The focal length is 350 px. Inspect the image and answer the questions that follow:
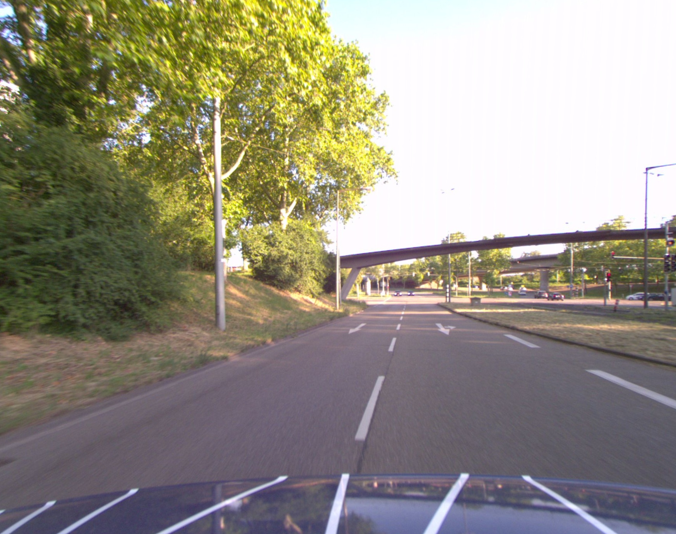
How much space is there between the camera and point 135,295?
33.3ft

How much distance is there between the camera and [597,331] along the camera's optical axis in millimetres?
11302

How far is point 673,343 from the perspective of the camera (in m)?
8.44

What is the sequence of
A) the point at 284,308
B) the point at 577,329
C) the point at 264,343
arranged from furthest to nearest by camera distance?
the point at 284,308, the point at 577,329, the point at 264,343

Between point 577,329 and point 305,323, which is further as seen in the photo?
point 305,323

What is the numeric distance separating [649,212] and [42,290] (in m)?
33.1

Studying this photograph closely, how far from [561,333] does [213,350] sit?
10806 millimetres

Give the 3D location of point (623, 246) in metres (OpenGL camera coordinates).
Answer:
(62.40, 4.37, -76.09)

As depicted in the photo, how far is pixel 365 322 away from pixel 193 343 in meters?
10.7

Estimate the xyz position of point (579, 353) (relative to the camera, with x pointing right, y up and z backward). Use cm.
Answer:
(602, -215, -849)

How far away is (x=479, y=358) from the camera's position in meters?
8.10

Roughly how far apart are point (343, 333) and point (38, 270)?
10.3 m

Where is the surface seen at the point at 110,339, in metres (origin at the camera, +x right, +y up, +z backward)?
(-5.54, -1.78, -8.60)

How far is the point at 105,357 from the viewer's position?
796cm

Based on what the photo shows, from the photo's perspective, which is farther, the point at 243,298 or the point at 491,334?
the point at 243,298

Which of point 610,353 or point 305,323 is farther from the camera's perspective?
point 305,323

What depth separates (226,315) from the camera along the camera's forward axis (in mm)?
15287

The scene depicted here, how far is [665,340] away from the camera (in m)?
8.92

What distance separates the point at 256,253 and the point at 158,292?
16.1 metres

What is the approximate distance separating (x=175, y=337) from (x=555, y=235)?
33170mm

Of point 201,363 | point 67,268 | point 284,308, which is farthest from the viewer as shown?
point 284,308

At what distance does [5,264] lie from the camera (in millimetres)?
8447

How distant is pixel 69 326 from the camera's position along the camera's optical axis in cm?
832
